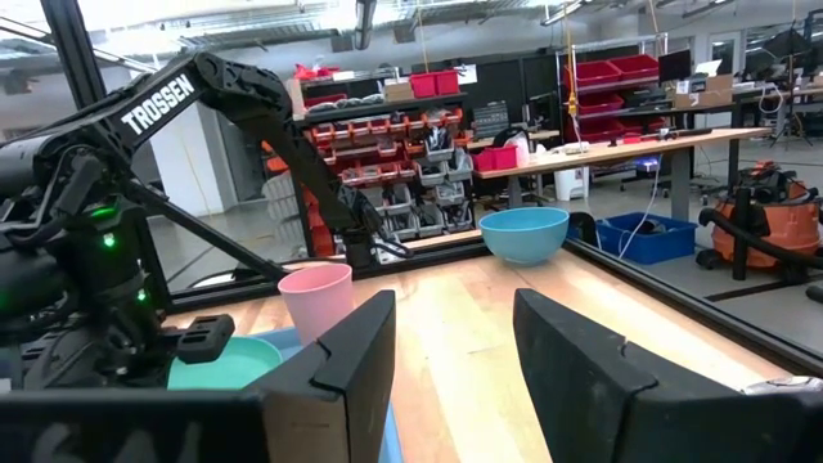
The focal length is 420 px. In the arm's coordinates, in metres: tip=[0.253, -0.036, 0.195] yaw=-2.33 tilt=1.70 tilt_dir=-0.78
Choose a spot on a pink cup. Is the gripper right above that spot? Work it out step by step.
Pink cup: pixel (318, 295)
Where the gripper would land: below the picture
Error right in the picture ~ -0.132 m
Error up in the picture ~ 0.322 m
Picture right, in the arm's axes = (cos(yaw), sin(yaw)) = (cos(-2.33), sin(-2.33)) = (-0.688, -0.725)
Picture up, in the arm's axes = (-sin(yaw), cos(yaw)) = (0.725, -0.688)
Move = error right * picture right + error up * picture up = -0.132 * (-0.688, -0.725) + 0.322 * (0.725, -0.688) = (0.324, -0.126) m
Target = tip + move = (0.253, -0.036) + (0.324, -0.126) = (0.577, -0.162) m
Length of the move = sqrt(0.324**2 + (-0.126)**2) = 0.348 m
Lined up (within 0.02 m)? 0.348 >= 0.02, so no
